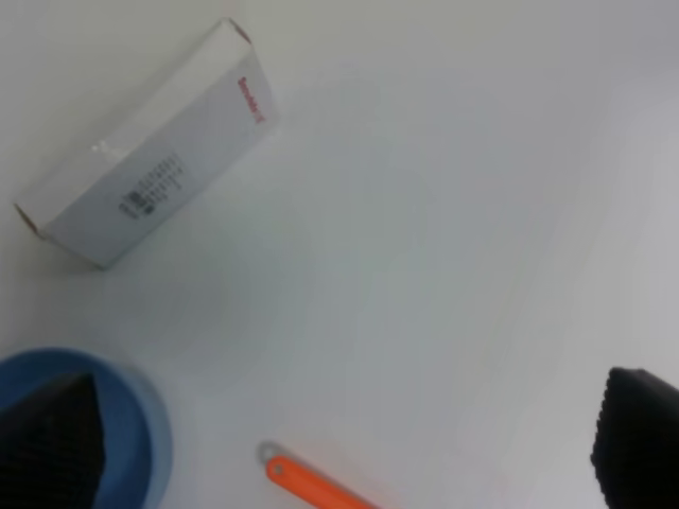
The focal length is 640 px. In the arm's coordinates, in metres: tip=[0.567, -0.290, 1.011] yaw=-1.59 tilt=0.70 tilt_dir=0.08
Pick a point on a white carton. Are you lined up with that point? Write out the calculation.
White carton: at (96, 206)
Going straight down, the gripper lands at: (369, 442)
Offset right in the image ≈ -0.140 m
Offset up in the image ≈ 0.120 m
Image right, in the arm's axes = (cos(yaw), sin(yaw)) = (cos(-1.59), sin(-1.59)) = (-0.019, -1.000)
Image up, in the arm's axes = (-sin(yaw), cos(yaw)) = (1.000, -0.019)
Move = offset right × image right + offset up × image up = -0.140 × (-0.019, -1.000) + 0.120 × (1.000, -0.019) = (0.123, 0.138) m
Target = tip + move = (0.567, -0.290) + (0.123, 0.138) = (0.690, -0.152) m
Distance to move = √(0.123² + 0.138²) = 0.185 m
Lined up (within 0.02 m)? 0.185 ≥ 0.02, so no
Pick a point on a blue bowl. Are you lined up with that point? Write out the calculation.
Blue bowl: at (138, 440)
Going straight down, the gripper lands at: (369, 442)
Offset right in the image ≈ -0.130 m
Offset up in the image ≈ 0.003 m
Image right, in the arm's axes = (cos(yaw), sin(yaw)) = (cos(-1.59), sin(-1.59)) = (-0.019, -1.000)
Image up, in the arm's axes = (-sin(yaw), cos(yaw)) = (1.000, -0.019)
Move = offset right × image right + offset up × image up = -0.130 × (-0.019, -1.000) + 0.003 × (1.000, -0.019) = (0.005, 0.130) m
Target = tip + move = (0.567, -0.290) + (0.005, 0.130) = (0.572, -0.160) m
Distance to move = √(0.005² + 0.130²) = 0.130 m
Lined up (within 0.02 m)? 0.130 ≥ 0.02, so no
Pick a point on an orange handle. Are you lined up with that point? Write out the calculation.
Orange handle: at (289, 474)
Going straight down, the gripper lands at: (369, 442)
Offset right in the image ≈ -0.043 m
Offset up in the image ≈ -0.016 m
Image right, in the arm's axes = (cos(yaw), sin(yaw)) = (cos(-1.59), sin(-1.59)) = (-0.019, -1.000)
Image up, in the arm's axes = (-sin(yaw), cos(yaw)) = (1.000, -0.019)
Move = offset right × image right + offset up × image up = -0.043 × (-0.019, -1.000) + (-0.016) × (1.000, -0.019) = (-0.015, 0.043) m
Target = tip + move = (0.567, -0.290) + (-0.015, 0.043) = (0.552, -0.247) m
Distance to move = √((-0.015)² + 0.043²) = 0.046 m
Lined up (within 0.02 m)? 0.046 ≥ 0.02, so no
